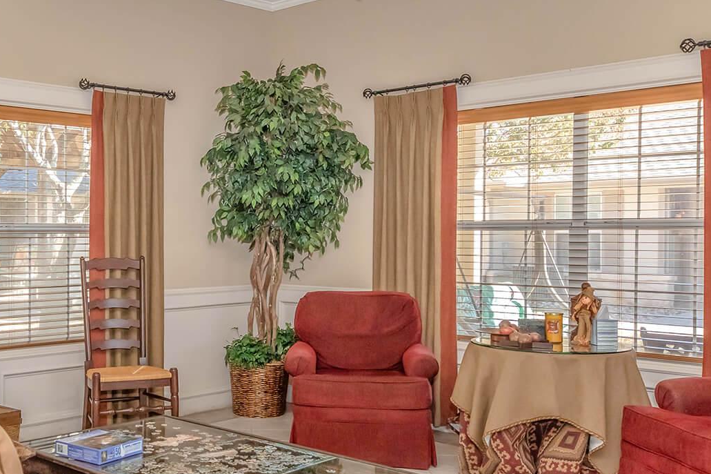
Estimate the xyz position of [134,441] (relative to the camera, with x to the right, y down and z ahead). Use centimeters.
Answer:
(-81, 75, 317)

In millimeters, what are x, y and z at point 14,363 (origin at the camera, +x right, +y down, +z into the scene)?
(-1995, 749, 4947)

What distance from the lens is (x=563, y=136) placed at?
5548 millimetres

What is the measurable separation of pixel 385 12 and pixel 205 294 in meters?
2.28

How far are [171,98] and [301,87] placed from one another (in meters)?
0.87

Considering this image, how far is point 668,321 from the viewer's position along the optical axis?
5198 millimetres

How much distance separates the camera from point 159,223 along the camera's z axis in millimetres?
5778

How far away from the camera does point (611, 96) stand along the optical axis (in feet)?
17.5

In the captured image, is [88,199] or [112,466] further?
[88,199]

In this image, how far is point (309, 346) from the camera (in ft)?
17.1

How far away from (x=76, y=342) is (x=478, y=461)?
247cm

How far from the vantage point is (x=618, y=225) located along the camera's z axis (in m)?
5.36

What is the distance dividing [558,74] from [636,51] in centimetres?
43

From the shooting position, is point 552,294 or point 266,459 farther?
point 552,294

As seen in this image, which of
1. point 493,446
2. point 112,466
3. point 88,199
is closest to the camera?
point 112,466

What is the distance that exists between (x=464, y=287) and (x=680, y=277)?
4.02ft

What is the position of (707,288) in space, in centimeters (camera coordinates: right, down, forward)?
(172, 26, 495)

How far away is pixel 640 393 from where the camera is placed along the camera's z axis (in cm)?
456

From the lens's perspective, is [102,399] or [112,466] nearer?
[112,466]

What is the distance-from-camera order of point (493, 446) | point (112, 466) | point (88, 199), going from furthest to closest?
point (88, 199) → point (493, 446) → point (112, 466)

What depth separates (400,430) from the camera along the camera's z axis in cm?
478

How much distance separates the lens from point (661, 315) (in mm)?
5225

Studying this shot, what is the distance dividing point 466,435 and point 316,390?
0.79 meters
